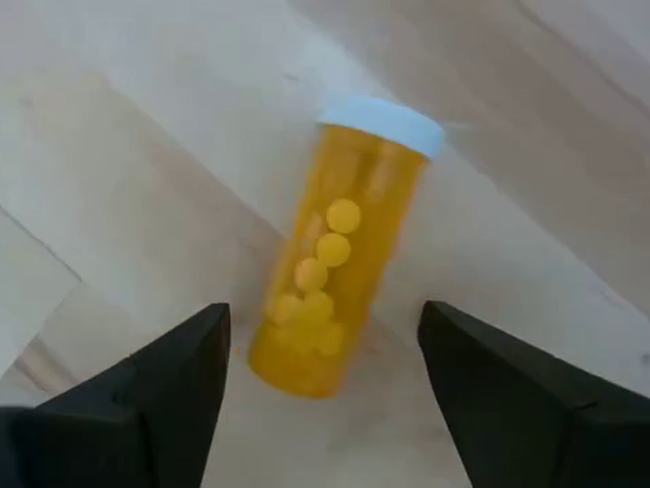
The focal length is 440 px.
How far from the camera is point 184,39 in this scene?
10.4 centimetres

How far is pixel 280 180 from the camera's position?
0.107 meters

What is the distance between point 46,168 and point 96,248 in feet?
0.079

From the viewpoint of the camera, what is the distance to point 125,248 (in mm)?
108

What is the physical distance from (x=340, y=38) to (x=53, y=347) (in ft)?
0.352

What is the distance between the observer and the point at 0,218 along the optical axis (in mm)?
107

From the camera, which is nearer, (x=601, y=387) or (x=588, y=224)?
(x=601, y=387)

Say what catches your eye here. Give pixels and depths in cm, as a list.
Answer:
- orange bottle (340,258): 9.5 cm

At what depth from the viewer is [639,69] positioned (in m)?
0.105

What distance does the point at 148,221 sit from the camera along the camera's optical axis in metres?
0.107

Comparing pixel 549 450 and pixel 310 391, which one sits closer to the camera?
pixel 549 450

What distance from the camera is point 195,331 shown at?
8.5 cm

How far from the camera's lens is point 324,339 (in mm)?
97

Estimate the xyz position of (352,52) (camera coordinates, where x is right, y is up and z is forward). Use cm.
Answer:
(0.6, 4.5, 10.4)

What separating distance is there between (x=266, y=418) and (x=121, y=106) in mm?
87

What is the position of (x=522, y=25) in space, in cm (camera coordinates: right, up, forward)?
(4.5, 5.0, 10.4)

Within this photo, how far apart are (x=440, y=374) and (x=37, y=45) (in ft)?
0.410
